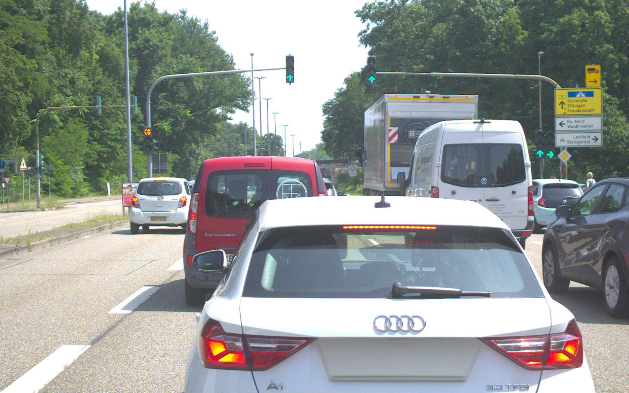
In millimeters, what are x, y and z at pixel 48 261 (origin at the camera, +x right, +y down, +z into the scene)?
(-4719, 1231, 20114)

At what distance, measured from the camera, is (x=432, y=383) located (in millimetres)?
4288

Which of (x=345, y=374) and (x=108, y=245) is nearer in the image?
(x=345, y=374)

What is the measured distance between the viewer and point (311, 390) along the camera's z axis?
168 inches

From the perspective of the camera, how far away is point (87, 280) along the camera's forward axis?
1657cm

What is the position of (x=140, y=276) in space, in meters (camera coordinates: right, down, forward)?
(-2.66, 1.28, 17.33)

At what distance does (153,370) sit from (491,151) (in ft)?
42.6

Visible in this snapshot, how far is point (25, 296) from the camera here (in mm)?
14313

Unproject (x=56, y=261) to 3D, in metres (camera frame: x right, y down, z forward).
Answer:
(-4.58, 1.23, 20.10)

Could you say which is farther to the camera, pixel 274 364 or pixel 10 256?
pixel 10 256

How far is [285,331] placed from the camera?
431 cm

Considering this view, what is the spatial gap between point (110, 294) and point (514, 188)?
9.01 m

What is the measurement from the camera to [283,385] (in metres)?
4.28

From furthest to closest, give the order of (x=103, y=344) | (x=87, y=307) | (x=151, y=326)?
(x=87, y=307)
(x=151, y=326)
(x=103, y=344)

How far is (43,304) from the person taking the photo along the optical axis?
1348 cm

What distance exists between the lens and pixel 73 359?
9438 mm

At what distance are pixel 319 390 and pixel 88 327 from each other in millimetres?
7374

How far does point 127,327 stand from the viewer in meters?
11.3

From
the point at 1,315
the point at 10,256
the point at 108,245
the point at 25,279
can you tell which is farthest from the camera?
the point at 108,245

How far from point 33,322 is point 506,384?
818cm

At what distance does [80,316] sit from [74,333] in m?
1.37

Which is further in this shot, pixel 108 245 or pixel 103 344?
pixel 108 245

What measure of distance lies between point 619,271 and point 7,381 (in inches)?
274
